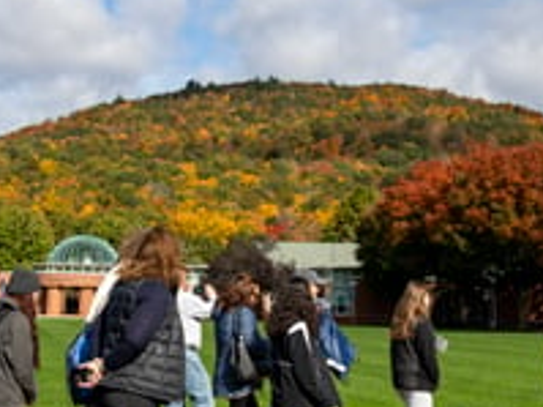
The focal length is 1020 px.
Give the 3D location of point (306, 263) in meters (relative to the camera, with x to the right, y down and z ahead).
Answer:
(2.33, 4.06, 69.64)

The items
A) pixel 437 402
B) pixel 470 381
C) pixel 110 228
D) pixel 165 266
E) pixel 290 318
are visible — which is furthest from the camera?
pixel 110 228

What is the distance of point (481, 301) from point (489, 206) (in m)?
11.8

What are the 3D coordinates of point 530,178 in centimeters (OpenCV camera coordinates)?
(1182, -115, 4769)

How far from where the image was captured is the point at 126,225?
78442 mm

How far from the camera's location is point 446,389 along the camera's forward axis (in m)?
16.4

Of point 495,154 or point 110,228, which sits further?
point 110,228

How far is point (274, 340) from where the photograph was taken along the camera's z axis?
793 cm

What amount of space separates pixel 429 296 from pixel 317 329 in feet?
4.90

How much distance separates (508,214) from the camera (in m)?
47.4

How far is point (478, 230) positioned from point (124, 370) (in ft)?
146

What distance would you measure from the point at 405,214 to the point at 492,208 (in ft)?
20.8

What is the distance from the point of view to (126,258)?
6215 millimetres

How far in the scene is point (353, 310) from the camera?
222 feet

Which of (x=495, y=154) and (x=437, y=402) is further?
(x=495, y=154)

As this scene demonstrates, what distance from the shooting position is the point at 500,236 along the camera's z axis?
47.5 m

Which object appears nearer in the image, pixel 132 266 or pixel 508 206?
pixel 132 266

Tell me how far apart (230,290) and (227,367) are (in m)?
0.66

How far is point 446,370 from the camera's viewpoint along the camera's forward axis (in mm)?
19797

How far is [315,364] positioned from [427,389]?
1.96 meters

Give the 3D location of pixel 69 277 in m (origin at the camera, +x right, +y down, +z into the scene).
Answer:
(-13.26, 4.83, 66.06)

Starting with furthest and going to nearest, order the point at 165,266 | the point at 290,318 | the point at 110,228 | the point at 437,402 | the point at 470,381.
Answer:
the point at 110,228
the point at 470,381
the point at 437,402
the point at 290,318
the point at 165,266

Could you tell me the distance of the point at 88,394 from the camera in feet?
20.6
